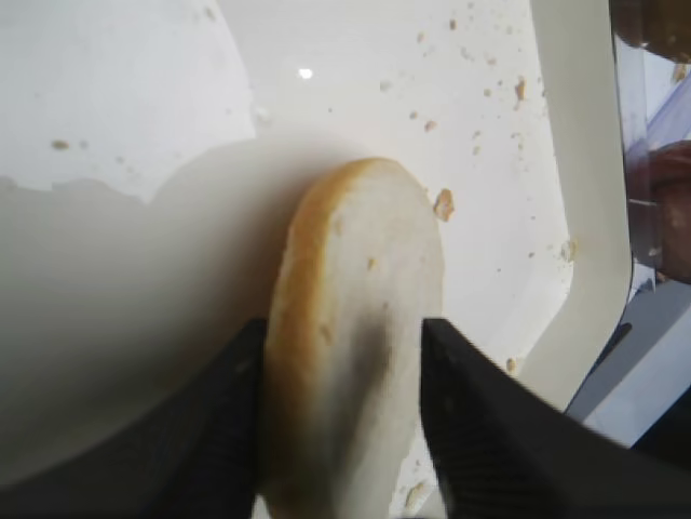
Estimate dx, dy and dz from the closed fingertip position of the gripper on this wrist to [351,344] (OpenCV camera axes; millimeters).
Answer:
(0, -6, -14)

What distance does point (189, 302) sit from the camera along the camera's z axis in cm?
12.4

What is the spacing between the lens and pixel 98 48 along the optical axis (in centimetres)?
10.0

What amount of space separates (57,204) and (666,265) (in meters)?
0.257

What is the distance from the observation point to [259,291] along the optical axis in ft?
0.449

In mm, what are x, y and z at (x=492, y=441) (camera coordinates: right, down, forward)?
(20, 28, 71)

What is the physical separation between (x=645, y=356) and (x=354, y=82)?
38.1 cm

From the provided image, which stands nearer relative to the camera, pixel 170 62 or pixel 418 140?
pixel 170 62

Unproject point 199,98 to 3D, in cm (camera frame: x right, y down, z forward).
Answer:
(-3.2, -2.9, 11.5)

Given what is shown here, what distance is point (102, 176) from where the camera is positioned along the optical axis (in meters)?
0.105

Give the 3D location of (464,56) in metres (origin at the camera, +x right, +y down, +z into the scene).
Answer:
(0.038, -0.057, 0.171)

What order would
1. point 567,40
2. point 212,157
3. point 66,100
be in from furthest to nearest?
point 567,40, point 212,157, point 66,100

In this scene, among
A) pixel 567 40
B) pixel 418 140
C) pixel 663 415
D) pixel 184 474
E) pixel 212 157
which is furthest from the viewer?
pixel 663 415

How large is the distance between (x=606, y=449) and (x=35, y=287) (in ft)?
0.327

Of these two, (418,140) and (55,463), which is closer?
(55,463)

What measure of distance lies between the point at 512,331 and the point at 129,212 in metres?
0.178

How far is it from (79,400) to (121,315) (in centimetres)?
1.9

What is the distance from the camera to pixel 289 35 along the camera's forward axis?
0.415 feet

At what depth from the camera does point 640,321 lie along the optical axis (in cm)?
41.3

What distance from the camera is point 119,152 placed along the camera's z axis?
0.349 feet

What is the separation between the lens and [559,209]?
23.8 cm

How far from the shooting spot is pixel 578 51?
19.3 cm

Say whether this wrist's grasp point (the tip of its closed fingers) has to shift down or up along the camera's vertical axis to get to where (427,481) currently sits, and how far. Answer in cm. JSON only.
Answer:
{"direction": "down", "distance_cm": 7.1}

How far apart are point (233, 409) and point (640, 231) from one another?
226 millimetres

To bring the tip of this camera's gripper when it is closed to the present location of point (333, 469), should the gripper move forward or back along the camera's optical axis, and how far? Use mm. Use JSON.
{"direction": "back", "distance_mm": 20}

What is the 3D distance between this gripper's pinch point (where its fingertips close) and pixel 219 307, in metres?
0.035

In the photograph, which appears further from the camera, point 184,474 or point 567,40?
point 567,40
